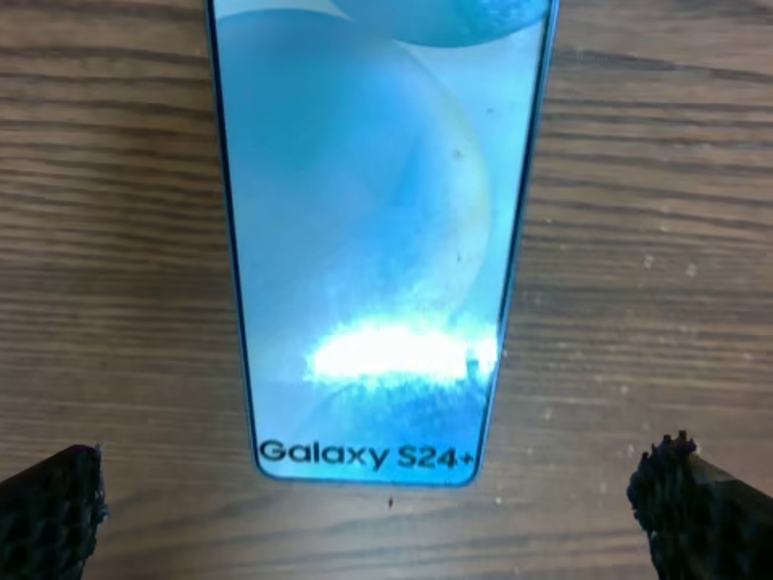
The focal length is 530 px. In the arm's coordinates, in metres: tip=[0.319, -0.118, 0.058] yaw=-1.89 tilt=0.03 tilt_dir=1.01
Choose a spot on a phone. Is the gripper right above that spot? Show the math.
Phone: at (371, 279)
Spot straight below the gripper: (358, 327)
Error right in the image: about 0.004 m
Error up in the image: about 0.015 m
Image right, in the arm's axes = (cos(yaw), sin(yaw)) = (cos(-1.89), sin(-1.89)) = (-0.314, -0.949)
Image up, in the arm's axes = (-sin(yaw), cos(yaw)) = (0.949, -0.314)
Move = error right * image right + error up * image up = 0.004 * (-0.314, -0.949) + 0.015 * (0.949, -0.314) = (0.013, -0.009) m
Goal = tip + move = (0.319, -0.118) + (0.013, -0.009) = (0.332, -0.127) m
Distance to move = sqrt(0.013^2 + (-0.009)^2) = 0.016 m
Lined up (within 0.02 m)? 0.016 < 0.02, so yes
